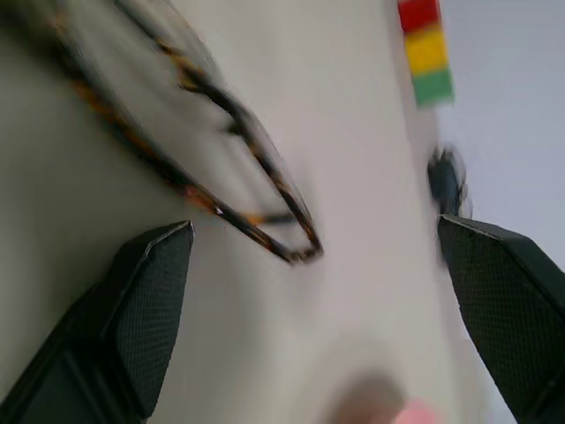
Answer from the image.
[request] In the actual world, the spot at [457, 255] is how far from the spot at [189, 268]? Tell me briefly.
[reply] Around 7.6 centimeters.
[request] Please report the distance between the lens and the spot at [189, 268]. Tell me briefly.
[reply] 10.7 centimeters from the camera.
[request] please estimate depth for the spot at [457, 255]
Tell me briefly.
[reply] About 9.0 centimeters from the camera.
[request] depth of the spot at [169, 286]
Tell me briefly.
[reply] Approximately 8.1 centimeters.
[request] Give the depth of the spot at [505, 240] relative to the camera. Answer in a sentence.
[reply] I'd say 7.3 centimeters.
